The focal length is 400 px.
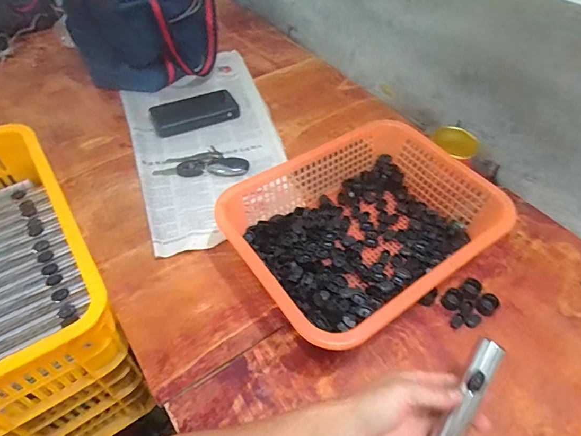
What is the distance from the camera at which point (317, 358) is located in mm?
473

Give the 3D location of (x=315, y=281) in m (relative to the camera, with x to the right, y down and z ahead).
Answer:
(0.033, 0.082, 0.518)

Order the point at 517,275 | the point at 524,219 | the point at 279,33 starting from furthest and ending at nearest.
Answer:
1. the point at 279,33
2. the point at 524,219
3. the point at 517,275

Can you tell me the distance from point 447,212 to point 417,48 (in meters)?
0.304

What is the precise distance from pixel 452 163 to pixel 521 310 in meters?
0.218

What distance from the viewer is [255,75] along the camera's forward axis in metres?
0.854

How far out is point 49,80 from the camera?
2.719 feet

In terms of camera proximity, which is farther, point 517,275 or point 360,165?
point 360,165

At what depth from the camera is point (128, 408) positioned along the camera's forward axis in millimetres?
616

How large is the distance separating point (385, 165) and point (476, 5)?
259 millimetres

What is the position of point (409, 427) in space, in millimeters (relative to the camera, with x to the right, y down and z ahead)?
(119, 209, 399)

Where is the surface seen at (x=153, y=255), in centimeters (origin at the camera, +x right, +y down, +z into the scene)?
(-18.8, 5.2, 55.2)

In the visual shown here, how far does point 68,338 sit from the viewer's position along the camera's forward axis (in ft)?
1.378

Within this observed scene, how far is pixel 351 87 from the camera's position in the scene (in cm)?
84.7

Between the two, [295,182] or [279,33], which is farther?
[279,33]

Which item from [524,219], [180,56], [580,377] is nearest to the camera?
[580,377]

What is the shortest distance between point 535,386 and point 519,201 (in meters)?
0.317

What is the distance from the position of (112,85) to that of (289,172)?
478mm

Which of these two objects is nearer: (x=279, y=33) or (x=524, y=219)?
(x=524, y=219)

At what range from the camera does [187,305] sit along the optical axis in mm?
513

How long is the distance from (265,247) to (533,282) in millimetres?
368

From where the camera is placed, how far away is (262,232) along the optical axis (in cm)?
56.2

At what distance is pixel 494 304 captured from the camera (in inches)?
20.06
